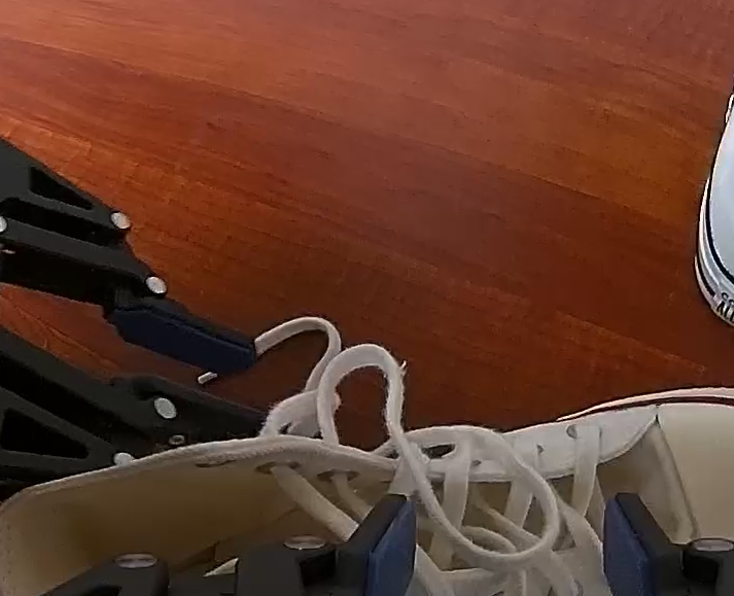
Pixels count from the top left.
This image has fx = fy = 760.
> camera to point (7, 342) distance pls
about 7.7 in
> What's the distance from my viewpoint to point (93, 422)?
about 8.2 in
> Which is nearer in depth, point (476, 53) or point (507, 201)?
point (507, 201)
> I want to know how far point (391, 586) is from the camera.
about 4.3 in
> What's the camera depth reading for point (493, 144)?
about 14.6 in
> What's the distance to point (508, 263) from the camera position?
about 13.2 in
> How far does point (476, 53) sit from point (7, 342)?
about 11.8 in
